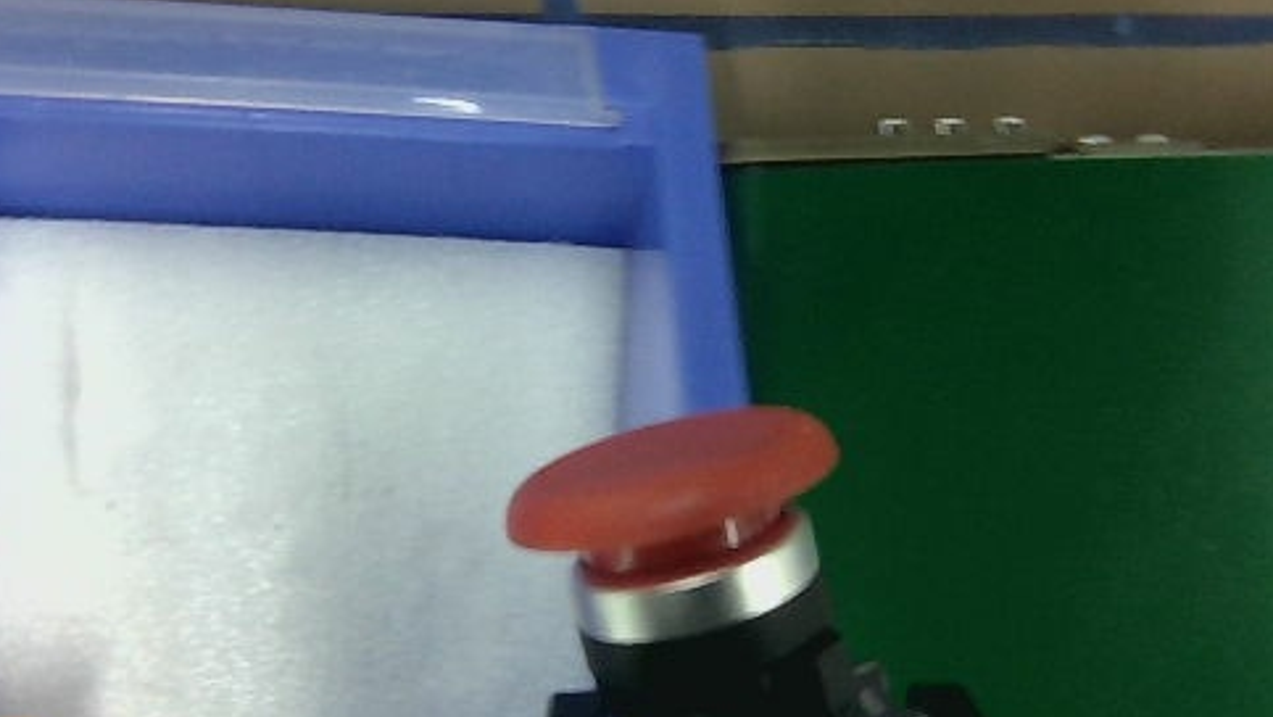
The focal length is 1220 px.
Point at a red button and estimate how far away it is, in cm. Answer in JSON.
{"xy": [673, 494], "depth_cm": 13.7}
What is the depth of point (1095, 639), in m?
0.29
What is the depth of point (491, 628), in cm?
31.2
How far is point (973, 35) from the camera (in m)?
0.36
